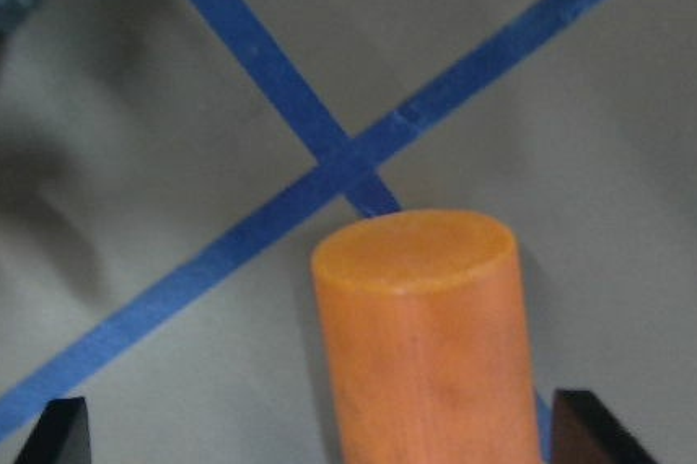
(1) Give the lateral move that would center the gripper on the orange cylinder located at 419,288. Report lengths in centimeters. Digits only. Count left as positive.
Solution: -2.1
